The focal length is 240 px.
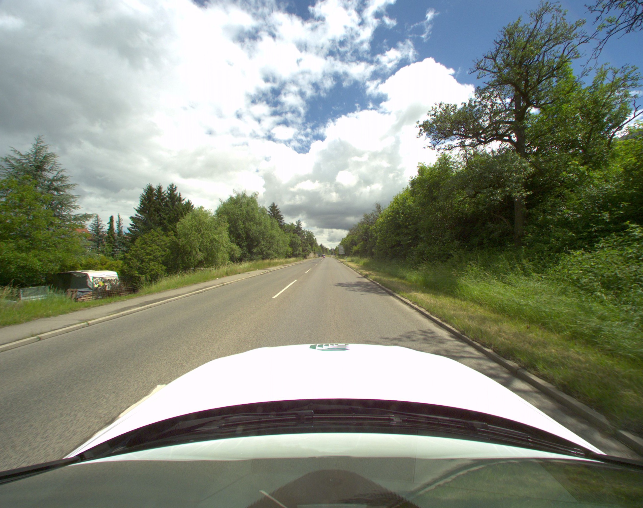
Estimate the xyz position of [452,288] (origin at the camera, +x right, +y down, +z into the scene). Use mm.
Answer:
(4646, 1320, 8848)

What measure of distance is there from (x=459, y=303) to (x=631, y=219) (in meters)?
6.09

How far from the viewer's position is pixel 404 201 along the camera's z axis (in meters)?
18.0

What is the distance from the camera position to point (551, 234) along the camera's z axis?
9.21 metres

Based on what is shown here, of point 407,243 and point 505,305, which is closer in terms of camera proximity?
point 505,305

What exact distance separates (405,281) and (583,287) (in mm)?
6567

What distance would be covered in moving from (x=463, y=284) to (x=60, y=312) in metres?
12.9

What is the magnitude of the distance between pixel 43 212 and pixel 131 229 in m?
27.9

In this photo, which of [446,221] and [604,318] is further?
[446,221]

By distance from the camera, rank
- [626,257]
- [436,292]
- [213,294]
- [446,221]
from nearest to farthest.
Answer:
[626,257], [436,292], [213,294], [446,221]

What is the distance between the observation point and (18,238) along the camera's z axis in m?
17.2

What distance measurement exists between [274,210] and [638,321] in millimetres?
66694

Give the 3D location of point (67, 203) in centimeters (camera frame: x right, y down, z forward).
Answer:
(-2383, -450, 2221)

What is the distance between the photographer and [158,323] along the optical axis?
19.4ft

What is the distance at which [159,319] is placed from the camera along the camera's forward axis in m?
6.42

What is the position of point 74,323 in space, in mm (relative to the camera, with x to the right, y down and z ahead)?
(-6607, 1837, 6325)

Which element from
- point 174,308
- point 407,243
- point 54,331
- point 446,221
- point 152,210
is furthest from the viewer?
point 152,210

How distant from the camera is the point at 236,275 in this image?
20.3 metres

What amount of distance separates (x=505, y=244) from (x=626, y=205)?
4.98m

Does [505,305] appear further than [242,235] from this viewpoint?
No

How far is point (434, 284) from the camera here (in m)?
10.1

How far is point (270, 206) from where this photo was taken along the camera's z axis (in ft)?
214

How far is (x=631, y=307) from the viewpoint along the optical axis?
14.3 ft
